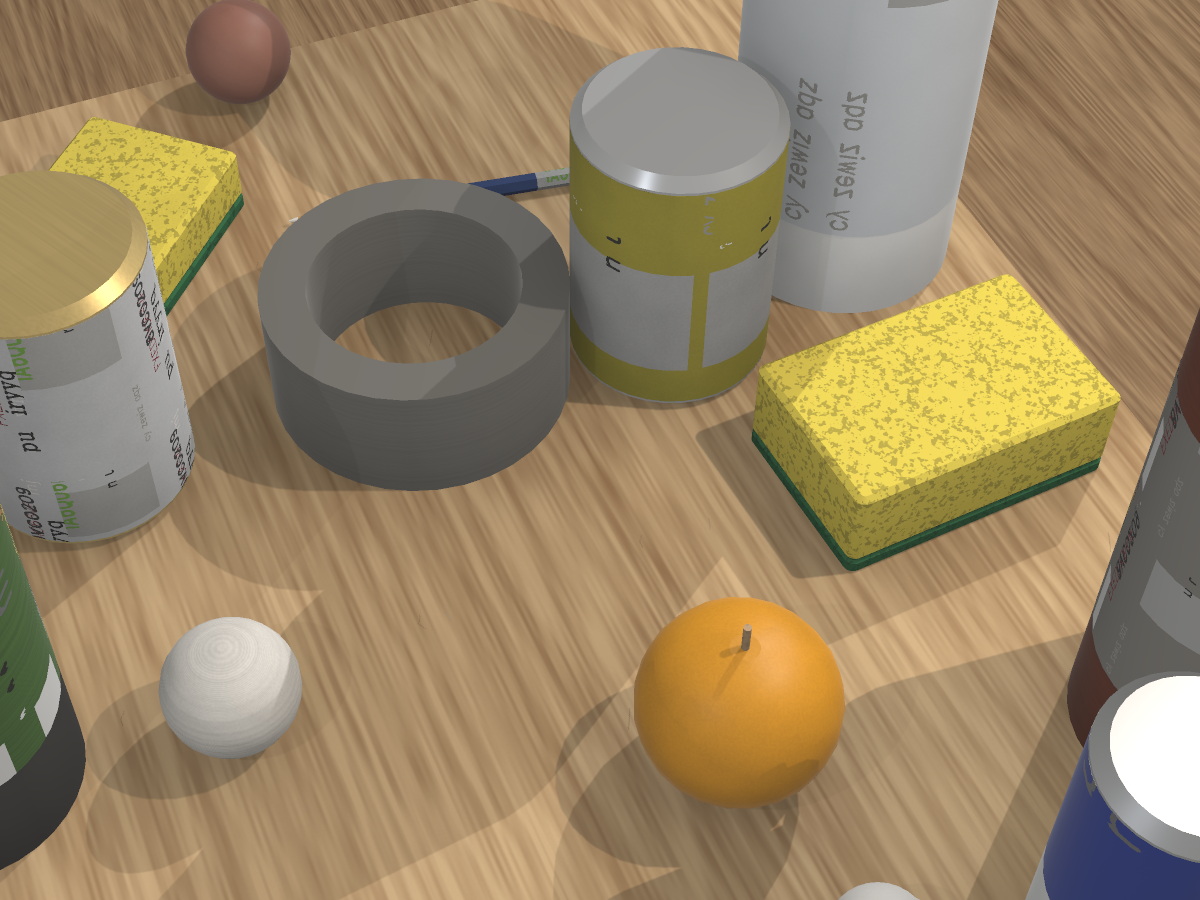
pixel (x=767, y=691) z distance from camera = 0.57 metres
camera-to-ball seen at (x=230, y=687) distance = 0.58 metres
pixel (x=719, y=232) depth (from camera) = 0.65 metres
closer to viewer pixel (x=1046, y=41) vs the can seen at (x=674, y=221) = the can seen at (x=674, y=221)
